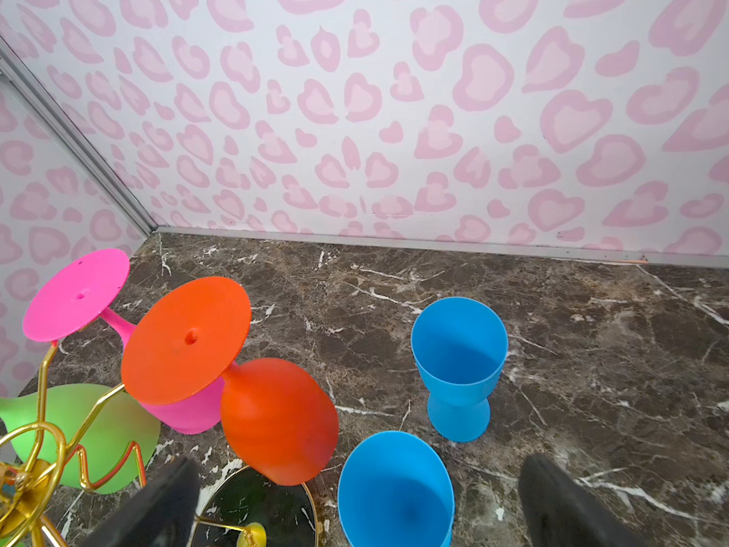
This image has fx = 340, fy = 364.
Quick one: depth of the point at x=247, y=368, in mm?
238 millimetres

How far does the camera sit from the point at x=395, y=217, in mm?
622 millimetres

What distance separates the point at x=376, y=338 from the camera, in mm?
515 millimetres

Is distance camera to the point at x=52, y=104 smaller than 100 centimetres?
yes

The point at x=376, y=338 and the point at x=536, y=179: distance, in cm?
31.4 centimetres

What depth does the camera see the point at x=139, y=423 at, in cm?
32.9 centimetres

